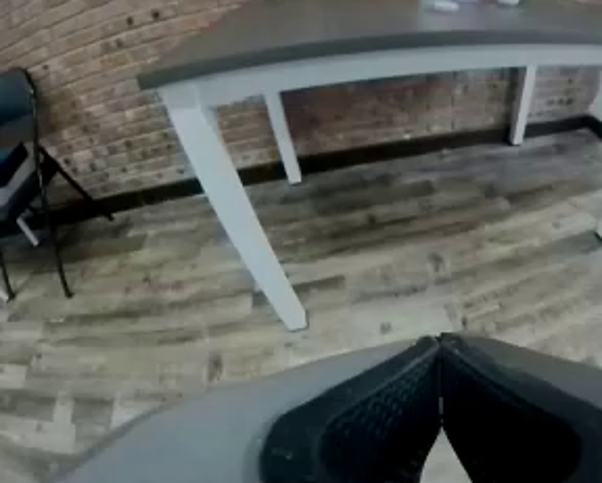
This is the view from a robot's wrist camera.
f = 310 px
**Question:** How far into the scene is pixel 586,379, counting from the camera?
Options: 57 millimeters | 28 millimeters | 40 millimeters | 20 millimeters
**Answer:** 57 millimeters

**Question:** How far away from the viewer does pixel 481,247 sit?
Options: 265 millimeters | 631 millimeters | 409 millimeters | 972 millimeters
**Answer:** 972 millimeters

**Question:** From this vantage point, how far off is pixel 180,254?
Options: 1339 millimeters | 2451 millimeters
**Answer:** 1339 millimeters

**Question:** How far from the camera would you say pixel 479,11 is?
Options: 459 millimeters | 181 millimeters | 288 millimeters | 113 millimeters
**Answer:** 459 millimeters

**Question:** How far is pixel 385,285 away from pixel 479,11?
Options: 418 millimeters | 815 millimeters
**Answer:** 815 millimeters

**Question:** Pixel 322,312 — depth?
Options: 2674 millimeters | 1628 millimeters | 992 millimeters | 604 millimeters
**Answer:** 992 millimeters

